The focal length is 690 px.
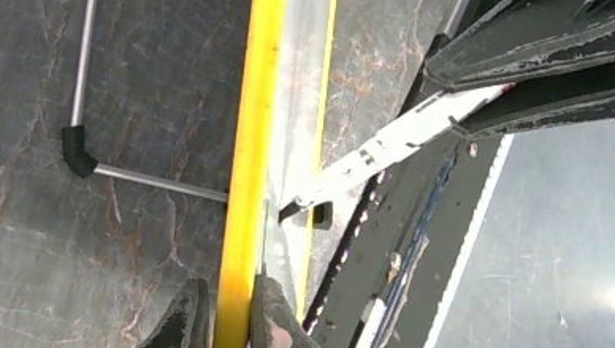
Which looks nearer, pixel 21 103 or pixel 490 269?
pixel 21 103

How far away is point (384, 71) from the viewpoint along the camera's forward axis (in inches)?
19.58

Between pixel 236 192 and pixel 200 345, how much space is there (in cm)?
3.2

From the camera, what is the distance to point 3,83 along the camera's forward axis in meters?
0.298

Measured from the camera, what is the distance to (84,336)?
0.322 metres

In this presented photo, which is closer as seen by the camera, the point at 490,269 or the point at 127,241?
the point at 127,241

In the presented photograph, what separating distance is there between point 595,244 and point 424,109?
2.069ft

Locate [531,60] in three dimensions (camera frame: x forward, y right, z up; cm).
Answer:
(17.3, 5.3, 2.7)

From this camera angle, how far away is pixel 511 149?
0.624 m

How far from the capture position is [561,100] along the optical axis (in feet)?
0.581

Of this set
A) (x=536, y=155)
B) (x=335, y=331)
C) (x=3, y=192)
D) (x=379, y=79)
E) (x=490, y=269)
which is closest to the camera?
(x=3, y=192)

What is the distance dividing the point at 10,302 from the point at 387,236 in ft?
0.902

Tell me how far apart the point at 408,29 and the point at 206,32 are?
19.0cm

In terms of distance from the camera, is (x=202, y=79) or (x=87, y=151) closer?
(x=87, y=151)

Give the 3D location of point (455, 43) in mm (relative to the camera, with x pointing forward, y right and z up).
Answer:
(191, 39, 35)

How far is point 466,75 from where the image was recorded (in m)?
0.180

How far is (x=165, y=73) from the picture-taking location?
0.362 m

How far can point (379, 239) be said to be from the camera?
48.8cm

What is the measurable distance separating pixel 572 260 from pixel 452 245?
21.7 cm

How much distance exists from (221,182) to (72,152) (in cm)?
9.5

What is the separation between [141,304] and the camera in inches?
13.66

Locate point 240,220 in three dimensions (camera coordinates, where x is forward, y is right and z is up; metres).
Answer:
(0.126, -0.013, -0.009)

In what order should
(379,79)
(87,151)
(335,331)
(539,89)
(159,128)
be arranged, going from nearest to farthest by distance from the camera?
(539,89) → (87,151) → (159,128) → (335,331) → (379,79)
